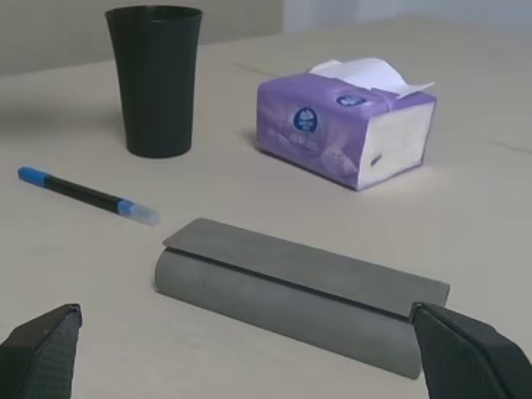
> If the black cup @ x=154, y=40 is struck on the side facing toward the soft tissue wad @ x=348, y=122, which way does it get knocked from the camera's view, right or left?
left
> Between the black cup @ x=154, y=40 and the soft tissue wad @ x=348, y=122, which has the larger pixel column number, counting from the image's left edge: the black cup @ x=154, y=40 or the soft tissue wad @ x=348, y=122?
the soft tissue wad
